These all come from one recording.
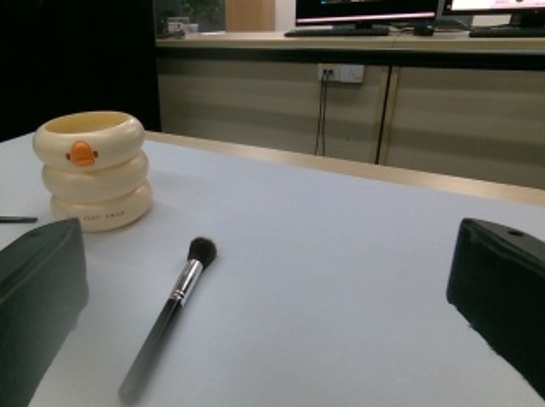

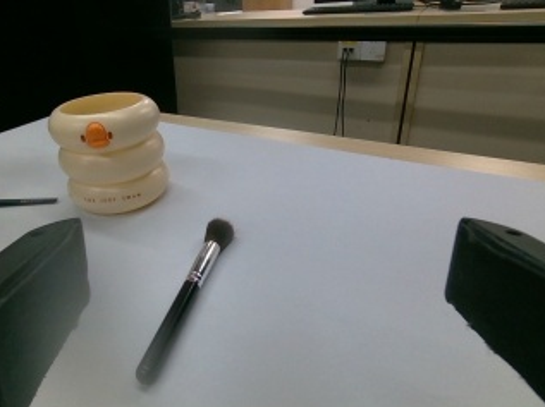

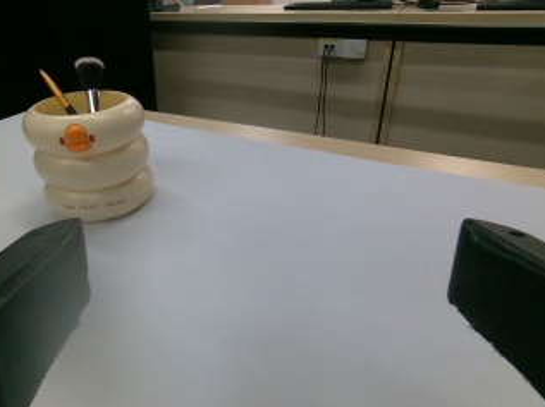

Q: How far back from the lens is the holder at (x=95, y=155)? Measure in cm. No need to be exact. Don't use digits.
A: thirty-one centimetres
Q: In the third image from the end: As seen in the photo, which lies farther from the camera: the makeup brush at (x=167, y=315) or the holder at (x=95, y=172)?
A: the holder
